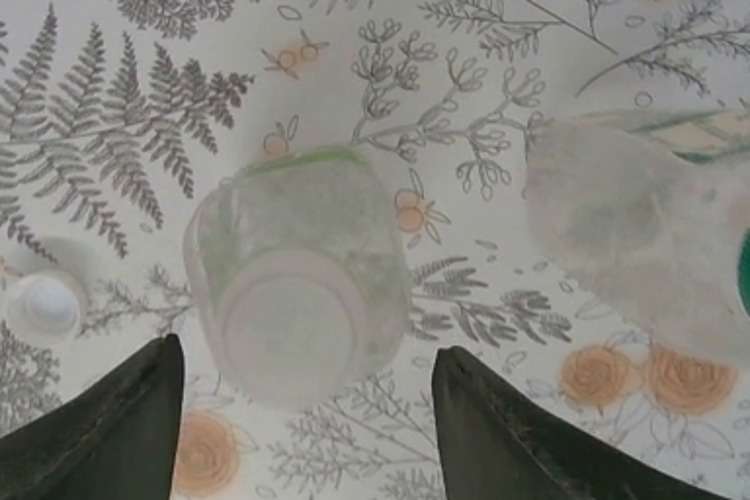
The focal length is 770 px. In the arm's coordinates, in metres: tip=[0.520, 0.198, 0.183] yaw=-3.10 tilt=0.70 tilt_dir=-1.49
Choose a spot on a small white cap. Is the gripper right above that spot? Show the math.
Small white cap: pixel (43, 305)
Going straight down, the gripper lands at: (309, 345)
Gap right in the image ~ -0.115 m
Gap up in the image ~ -0.029 m (as if seen from straight overhead; perspective puts the point's pixel above the landing spot)
Image right, in the arm's axes = (cos(yaw), sin(yaw)) = (cos(-3.10), sin(-3.10)) = (-0.999, -0.042)
Image up, in the arm's axes = (-sin(yaw), cos(yaw)) = (0.042, -0.999)
Move = gap right * image right + gap up * image up = -0.115 * (-0.999, -0.042) + (-0.029) * (0.042, -0.999) = (0.114, 0.034) m
Goal = tip + move = (0.520, 0.198) + (0.114, 0.034) = (0.634, 0.232) m
Distance to move = sqrt(0.114**2 + 0.034**2) = 0.119 m
Lined up (within 0.02 m)? 0.119 >= 0.02, so no
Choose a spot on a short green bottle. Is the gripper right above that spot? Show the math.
Short green bottle: pixel (290, 262)
Going straight down, the gripper lands at: (309, 345)
Gap right in the image ~ -0.003 m
Gap up in the image ~ 0.017 m
Image right, in the arm's axes = (cos(yaw), sin(yaw)) = (cos(-3.10), sin(-3.10)) = (-0.999, -0.042)
Image up, in the arm's axes = (-sin(yaw), cos(yaw)) = (0.042, -0.999)
Move = gap right * image right + gap up * image up = -0.003 * (-0.999, -0.042) + 0.017 * (0.042, -0.999) = (0.004, -0.017) m
Goal = tip + move = (0.520, 0.198) + (0.004, -0.017) = (0.524, 0.181) m
Distance to move = sqrt(0.004**2 + (-0.017)**2) = 0.017 m
Lined up (within 0.02 m)? 0.017 < 0.02, so yes
